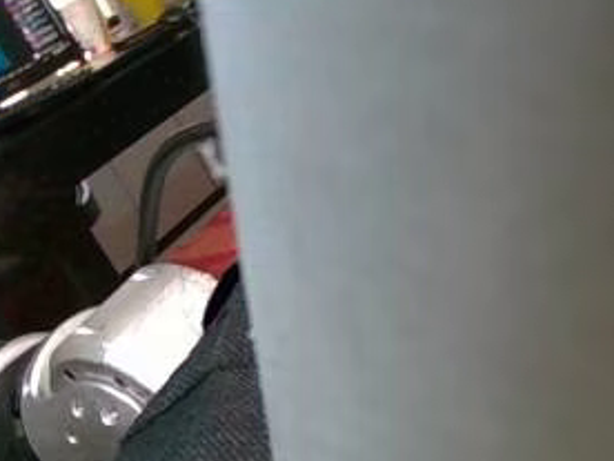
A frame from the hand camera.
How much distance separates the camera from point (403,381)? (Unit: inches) roughly 2.1 in
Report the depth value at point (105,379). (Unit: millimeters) roughly 303 mm
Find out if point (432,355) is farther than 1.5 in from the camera yes
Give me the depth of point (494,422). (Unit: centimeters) roughly 5.2 cm
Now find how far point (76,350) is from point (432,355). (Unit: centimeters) roughly 27.3 cm
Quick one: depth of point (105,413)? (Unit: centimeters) roughly 30.2 cm
